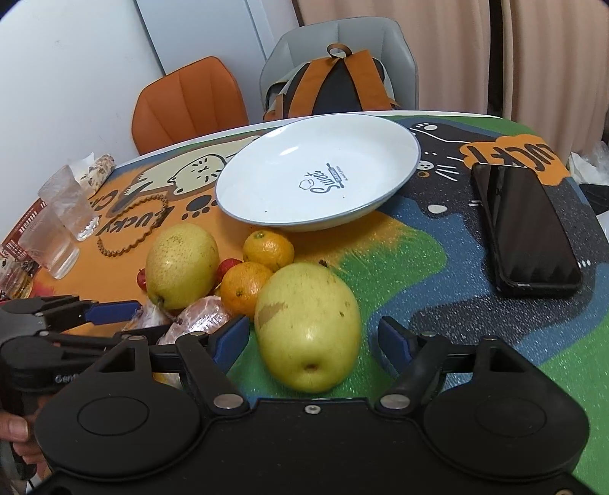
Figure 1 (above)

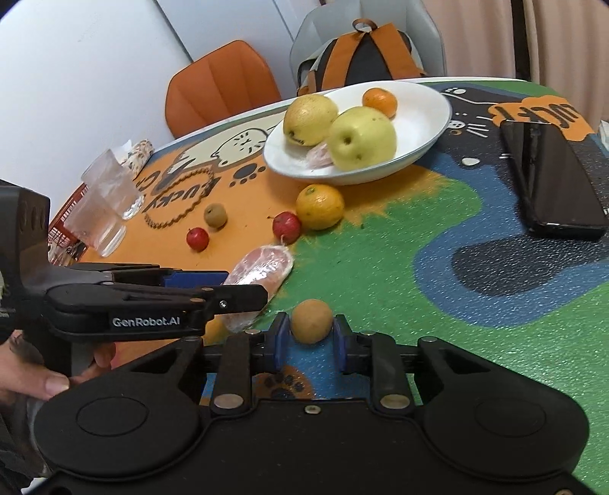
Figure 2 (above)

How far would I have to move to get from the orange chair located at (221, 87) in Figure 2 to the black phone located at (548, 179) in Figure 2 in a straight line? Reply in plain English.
My estimate is 46.1 inches.
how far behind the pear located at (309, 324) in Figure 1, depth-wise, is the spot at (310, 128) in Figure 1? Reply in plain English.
The spot at (310, 128) in Figure 1 is farther by 8.3 inches.
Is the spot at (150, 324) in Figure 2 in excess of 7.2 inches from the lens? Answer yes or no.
no
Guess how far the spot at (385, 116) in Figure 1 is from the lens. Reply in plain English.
15.6 inches or so.
